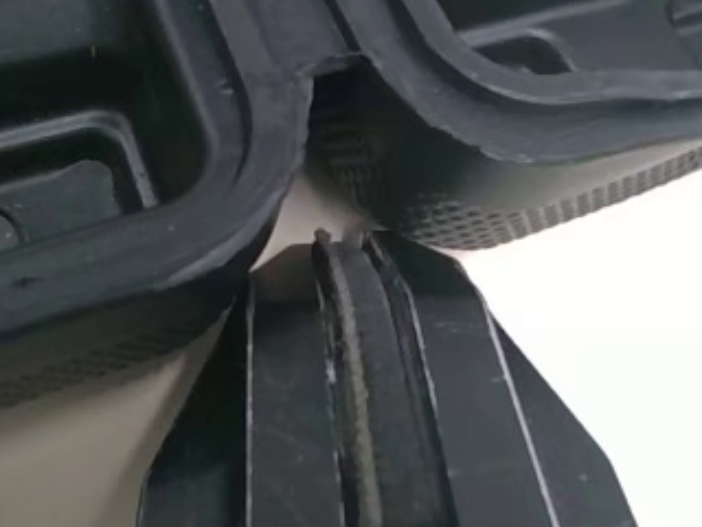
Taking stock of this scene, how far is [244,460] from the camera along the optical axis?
63 mm

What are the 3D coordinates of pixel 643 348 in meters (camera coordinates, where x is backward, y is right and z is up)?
(-0.116, 0.037, -0.010)

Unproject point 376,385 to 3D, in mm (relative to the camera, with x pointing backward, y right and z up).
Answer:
(-67, 2, -9)

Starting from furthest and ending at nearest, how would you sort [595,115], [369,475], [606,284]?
1. [606,284]
2. [595,115]
3. [369,475]

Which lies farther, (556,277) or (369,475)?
(556,277)

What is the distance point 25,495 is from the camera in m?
0.09

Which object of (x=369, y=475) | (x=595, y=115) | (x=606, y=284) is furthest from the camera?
(x=606, y=284)

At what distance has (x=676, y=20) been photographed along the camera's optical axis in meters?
0.12

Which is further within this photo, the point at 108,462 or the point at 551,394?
the point at 108,462

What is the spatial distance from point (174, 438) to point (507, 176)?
41 millimetres

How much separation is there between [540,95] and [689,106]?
0.02 m

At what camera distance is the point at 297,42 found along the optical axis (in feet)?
0.26

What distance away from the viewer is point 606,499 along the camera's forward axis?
0.06 metres

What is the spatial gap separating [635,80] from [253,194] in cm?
4.1

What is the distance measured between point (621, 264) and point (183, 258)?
0.07m

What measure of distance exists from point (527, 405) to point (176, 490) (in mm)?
26

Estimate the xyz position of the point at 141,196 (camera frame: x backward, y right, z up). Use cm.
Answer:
(-9.3, -2.3, 0.7)

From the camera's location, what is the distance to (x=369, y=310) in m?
0.07

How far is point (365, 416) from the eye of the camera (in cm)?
6.5

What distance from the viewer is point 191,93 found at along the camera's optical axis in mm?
78

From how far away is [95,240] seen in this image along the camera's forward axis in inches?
2.71
